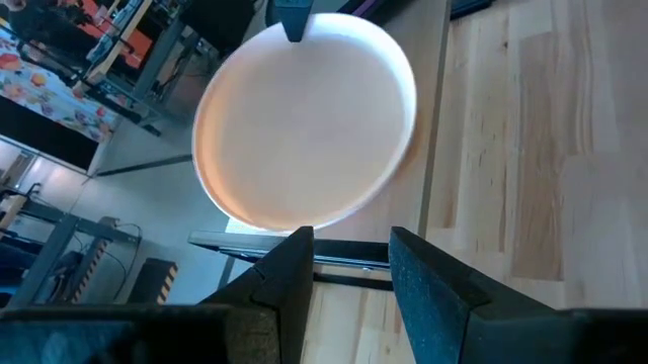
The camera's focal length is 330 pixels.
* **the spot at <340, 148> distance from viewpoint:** 26 cm
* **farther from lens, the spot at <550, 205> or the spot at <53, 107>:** the spot at <53, 107>
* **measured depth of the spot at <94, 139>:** 460 cm
